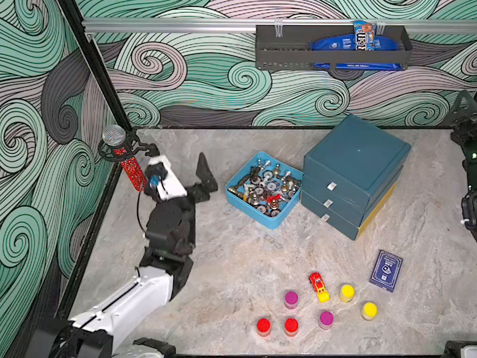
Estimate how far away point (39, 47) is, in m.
0.84
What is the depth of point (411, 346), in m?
0.80
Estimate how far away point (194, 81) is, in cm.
114.9
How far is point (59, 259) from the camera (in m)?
0.91
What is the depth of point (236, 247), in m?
0.95
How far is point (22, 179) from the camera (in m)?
0.77
